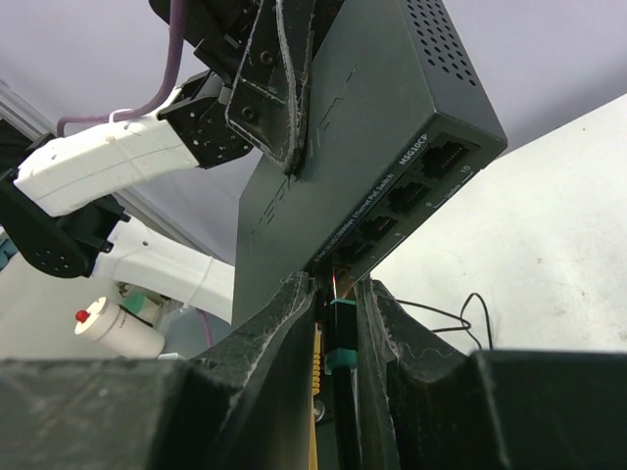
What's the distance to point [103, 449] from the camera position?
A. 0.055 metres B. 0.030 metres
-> B
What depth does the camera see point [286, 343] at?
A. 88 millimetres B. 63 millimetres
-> A
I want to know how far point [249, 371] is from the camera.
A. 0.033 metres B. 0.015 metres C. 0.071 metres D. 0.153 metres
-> C
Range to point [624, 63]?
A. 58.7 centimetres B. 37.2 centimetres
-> A
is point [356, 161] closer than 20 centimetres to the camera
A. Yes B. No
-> A
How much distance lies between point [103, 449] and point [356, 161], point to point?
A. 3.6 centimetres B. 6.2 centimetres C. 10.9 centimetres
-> C
